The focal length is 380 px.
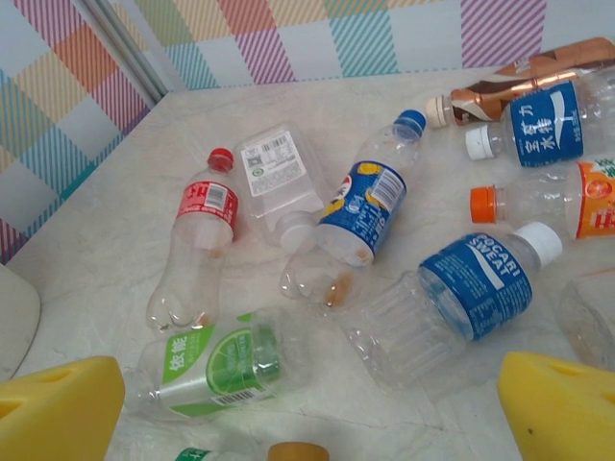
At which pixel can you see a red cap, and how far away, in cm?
(221, 159), 46.3 cm

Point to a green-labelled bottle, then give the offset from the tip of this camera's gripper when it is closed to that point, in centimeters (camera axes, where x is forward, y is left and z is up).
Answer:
[216,370], offset (17.1, 6.2, -6.2)

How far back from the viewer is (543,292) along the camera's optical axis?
27.6 cm

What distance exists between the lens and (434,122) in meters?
0.412

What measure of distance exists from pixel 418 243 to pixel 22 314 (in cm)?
44.1

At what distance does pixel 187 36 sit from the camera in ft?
2.143

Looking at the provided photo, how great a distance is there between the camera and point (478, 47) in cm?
47.0

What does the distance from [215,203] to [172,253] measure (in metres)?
0.067

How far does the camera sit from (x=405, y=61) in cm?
52.4

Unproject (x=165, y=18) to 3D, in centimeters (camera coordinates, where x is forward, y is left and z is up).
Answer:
(64.4, 23.6, 36.7)

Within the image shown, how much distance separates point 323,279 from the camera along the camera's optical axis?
0.292 metres

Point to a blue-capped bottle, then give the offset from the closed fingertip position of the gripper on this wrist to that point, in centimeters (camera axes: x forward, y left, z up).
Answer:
[365, 197], offset (22.4, -5.1, 6.4)

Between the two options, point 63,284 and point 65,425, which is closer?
point 65,425

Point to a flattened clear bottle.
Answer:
(277,173)

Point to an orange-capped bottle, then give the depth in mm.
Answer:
(538,202), 275 mm

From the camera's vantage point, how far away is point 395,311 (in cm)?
24.0

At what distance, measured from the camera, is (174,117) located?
67.7 centimetres

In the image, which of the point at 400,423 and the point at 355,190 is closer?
the point at 400,423

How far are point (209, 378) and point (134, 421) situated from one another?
0.117m

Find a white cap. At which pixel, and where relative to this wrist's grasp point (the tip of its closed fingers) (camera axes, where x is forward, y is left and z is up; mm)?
(541, 244), offset (161, -160, 26)

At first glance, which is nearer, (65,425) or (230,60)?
(65,425)

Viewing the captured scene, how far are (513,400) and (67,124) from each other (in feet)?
2.559

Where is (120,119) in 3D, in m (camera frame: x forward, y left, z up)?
(0.750, 0.365, 0.225)
